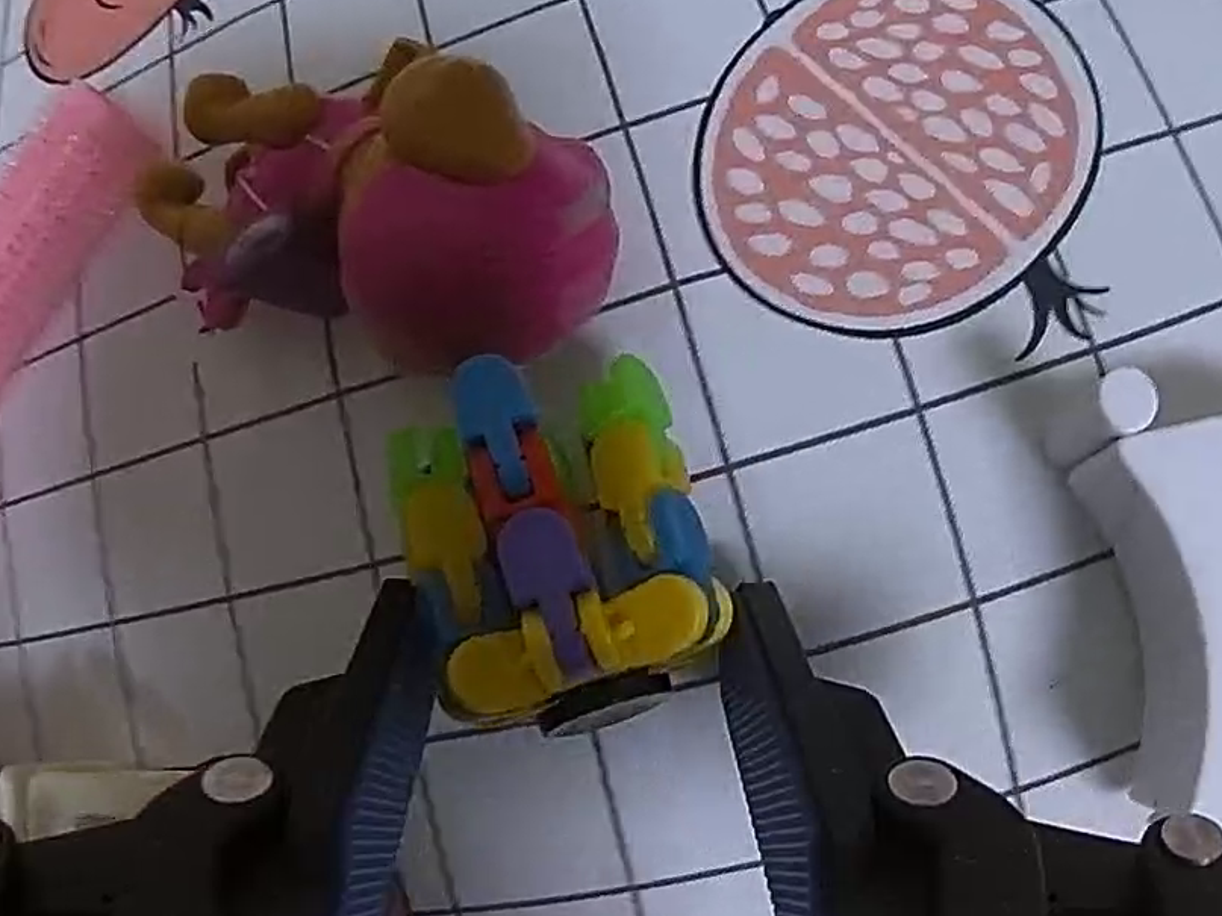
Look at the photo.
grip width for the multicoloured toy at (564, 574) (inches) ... 1.4
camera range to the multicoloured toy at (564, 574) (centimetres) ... 10.3
